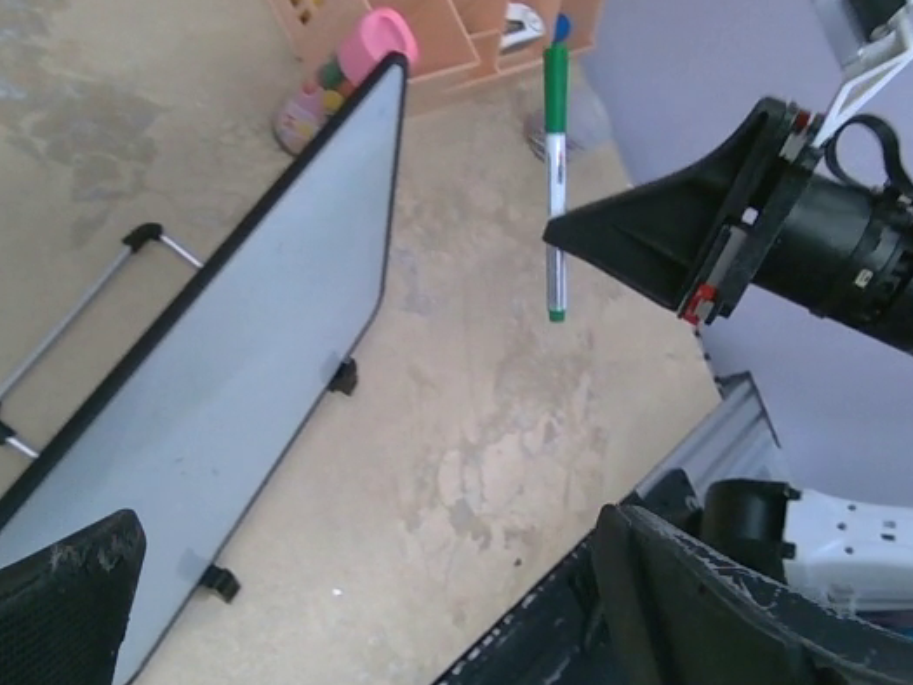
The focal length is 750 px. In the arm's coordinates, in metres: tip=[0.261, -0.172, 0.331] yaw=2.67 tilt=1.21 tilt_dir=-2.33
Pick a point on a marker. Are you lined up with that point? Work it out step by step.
Marker: pixel (560, 284)
Going straight down, the gripper lands at: (42, 579)
Gap right in the image ≈ 0.201 m
Gap up in the image ≈ 0.155 m
Image right, in the arm's axes = (cos(yaw), sin(yaw)) = (cos(2.67), sin(2.67)) = (-0.891, 0.454)
Image up, in the arm's axes = (-sin(yaw), cos(yaw)) = (-0.454, -0.891)
Move = gap right · image right + gap up · image up = 0.201 · (-0.891, 0.454) + 0.155 · (-0.454, -0.891) = (-0.249, -0.047) m
Goal = tip + move = (0.261, -0.172) + (-0.249, -0.047) = (0.012, -0.219) m
Distance to move = √((-0.249)² + (-0.047)²) = 0.253 m
Lined up (within 0.02 m)? 0.253 ≥ 0.02, so no
